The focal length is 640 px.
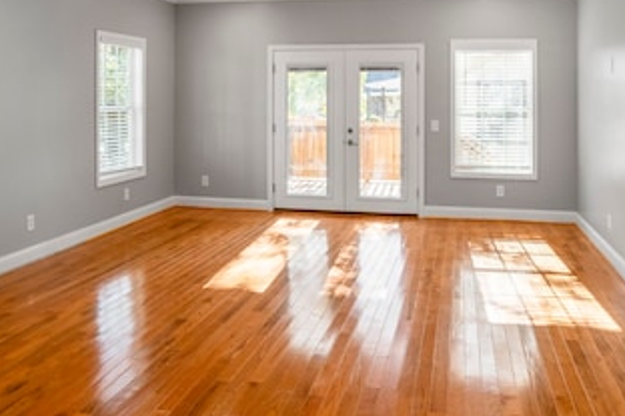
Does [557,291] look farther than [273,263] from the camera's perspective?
No

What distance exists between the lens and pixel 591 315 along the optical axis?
4.21 m

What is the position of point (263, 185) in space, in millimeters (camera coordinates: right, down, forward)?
(-598, -303, 7994)

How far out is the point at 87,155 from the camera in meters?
6.41

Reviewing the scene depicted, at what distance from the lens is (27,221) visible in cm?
561

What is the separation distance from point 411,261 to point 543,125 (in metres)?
2.69

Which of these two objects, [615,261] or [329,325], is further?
[615,261]

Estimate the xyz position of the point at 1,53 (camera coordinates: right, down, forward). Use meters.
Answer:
(-2.46, -1.24, 5.11)

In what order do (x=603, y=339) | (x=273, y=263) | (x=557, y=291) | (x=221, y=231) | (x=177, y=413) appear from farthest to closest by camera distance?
(x=221, y=231), (x=273, y=263), (x=557, y=291), (x=603, y=339), (x=177, y=413)

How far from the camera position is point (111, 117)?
6.89m

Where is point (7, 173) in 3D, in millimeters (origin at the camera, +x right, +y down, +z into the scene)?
(-2460, -300, 5312)

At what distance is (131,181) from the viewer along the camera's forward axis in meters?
7.28

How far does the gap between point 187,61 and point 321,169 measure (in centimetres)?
218

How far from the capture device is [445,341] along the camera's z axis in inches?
149

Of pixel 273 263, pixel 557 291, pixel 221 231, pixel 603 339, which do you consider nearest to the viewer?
pixel 603 339

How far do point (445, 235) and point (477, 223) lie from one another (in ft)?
2.59

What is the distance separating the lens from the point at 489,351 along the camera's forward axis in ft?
12.0

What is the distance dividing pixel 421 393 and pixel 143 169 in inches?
204

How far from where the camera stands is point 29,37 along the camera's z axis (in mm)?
5417

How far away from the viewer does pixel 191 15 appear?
7920 millimetres

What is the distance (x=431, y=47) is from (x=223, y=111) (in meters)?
2.68

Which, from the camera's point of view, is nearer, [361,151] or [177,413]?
[177,413]

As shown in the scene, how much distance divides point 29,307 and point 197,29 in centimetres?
449
